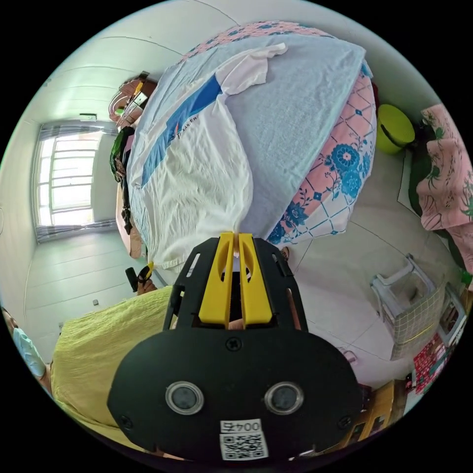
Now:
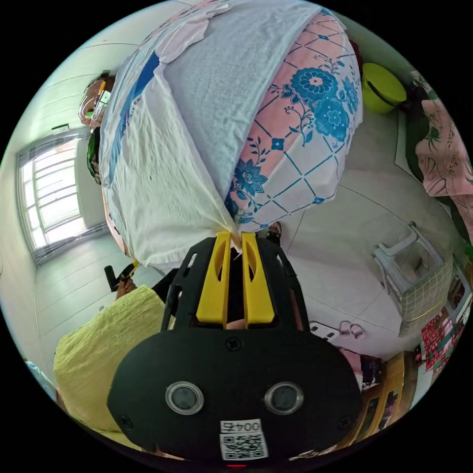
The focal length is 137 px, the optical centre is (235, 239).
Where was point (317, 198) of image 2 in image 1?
[333, 231]
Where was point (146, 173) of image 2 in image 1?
[198, 188]
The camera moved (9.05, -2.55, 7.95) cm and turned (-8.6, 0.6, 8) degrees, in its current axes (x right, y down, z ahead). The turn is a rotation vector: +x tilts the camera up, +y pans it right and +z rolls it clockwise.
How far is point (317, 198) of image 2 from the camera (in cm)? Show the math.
Match in image 1: (333, 231)
Lens distortion: too large to triangulate
Depth ~ 16.7 cm
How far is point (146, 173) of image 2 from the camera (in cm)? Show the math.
Match in image 1: (198, 188)
Lens distortion: too large to triangulate
Depth ~ 29.5 cm
